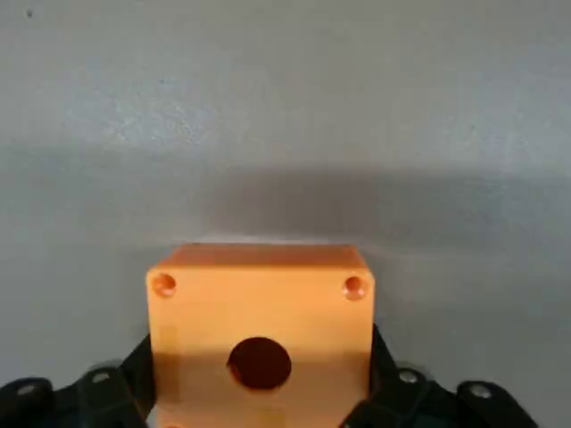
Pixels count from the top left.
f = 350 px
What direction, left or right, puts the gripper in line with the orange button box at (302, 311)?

right

